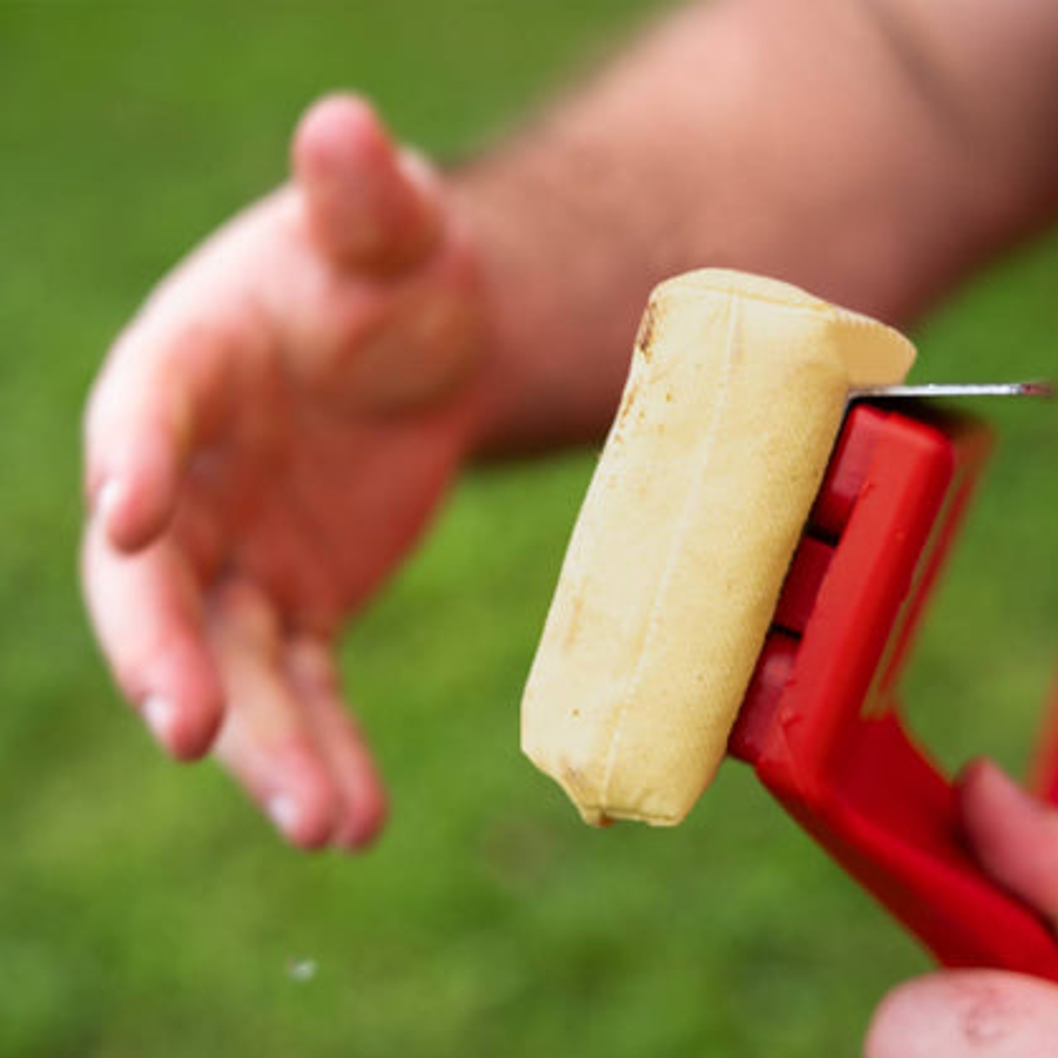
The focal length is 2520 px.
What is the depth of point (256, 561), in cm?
63.4
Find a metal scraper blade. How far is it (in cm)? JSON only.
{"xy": [953, 390], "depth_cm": 42.5}
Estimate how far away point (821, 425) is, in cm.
42.6
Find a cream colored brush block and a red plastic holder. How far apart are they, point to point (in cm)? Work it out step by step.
Cream colored brush block: at (690, 534), depth ~ 42.2 cm
Red plastic holder: at (852, 693), depth ~ 43.7 cm
Gap across the image ~ 3.9 cm
Depth gap = 43.7 - 42.2 = 1.5 cm
Straight-line distance = sqrt(gap across the image**2 + depth gap**2) = sqrt(3.9**2 + 1.5**2) = 4.2 cm
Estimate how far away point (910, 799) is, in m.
0.483
